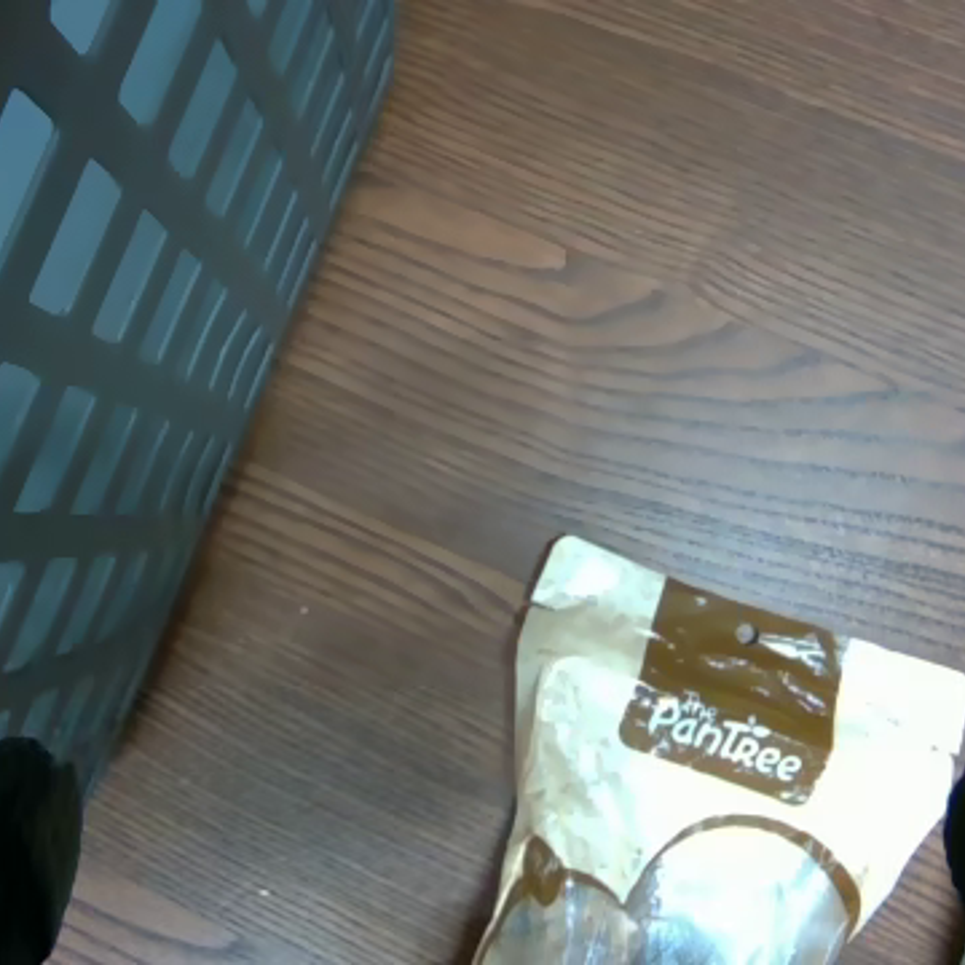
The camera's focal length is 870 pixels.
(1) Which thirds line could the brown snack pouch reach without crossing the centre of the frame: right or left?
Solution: right
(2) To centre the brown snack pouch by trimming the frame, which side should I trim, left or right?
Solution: left
